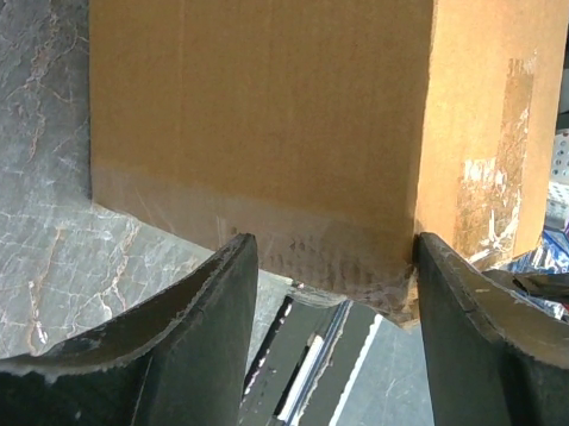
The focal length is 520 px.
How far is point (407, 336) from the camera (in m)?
0.53
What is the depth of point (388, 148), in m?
0.14
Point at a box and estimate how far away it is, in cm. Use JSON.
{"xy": [330, 26], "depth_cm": 15.1}
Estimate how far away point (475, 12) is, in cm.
14.7
